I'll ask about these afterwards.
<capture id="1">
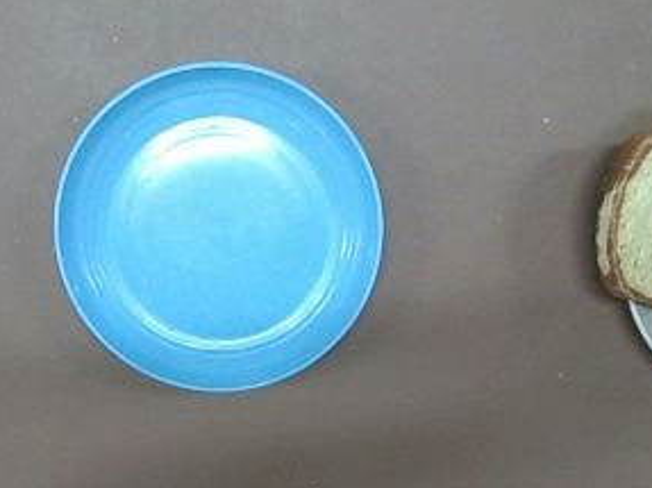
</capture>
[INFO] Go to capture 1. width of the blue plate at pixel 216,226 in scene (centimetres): 20
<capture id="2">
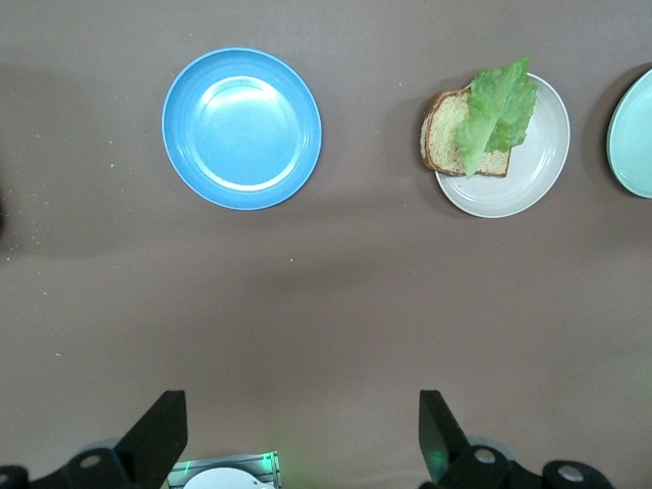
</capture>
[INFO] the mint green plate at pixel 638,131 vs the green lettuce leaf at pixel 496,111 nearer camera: green lettuce leaf
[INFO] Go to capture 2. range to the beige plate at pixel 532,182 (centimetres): 57
